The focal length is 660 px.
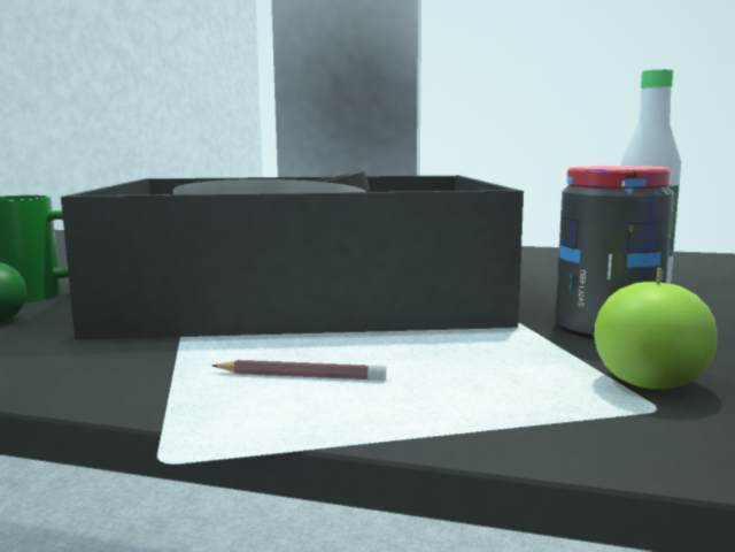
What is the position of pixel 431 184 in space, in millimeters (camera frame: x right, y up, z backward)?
(78, 111, -800)

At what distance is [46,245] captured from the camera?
27.19 inches

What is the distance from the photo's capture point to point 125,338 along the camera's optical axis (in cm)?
55.4

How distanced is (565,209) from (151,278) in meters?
0.350

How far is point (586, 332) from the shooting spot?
540 millimetres

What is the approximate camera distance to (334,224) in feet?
1.797

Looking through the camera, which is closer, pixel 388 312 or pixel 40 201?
pixel 388 312

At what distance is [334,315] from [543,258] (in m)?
0.452

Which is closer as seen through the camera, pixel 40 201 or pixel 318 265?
pixel 318 265

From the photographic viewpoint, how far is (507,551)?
140.3cm

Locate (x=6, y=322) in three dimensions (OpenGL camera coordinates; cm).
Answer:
(-33.5, -4.3, -60.8)

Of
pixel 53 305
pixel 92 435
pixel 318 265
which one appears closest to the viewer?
pixel 92 435

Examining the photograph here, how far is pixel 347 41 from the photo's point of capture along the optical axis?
2.398 metres

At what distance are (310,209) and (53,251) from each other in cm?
33.2

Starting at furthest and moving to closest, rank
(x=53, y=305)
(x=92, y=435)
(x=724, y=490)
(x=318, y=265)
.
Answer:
(x=53, y=305)
(x=318, y=265)
(x=92, y=435)
(x=724, y=490)

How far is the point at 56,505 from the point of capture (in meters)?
1.594

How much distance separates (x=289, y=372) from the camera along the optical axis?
18.01 inches

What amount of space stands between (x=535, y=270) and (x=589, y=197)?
316 millimetres

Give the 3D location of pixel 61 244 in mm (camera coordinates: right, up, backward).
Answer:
(-501, 52, -1074)

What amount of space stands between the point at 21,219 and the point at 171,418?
0.385 meters

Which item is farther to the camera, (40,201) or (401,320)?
(40,201)

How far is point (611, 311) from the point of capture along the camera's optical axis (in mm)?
427

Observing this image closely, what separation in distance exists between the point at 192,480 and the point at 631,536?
23.4cm
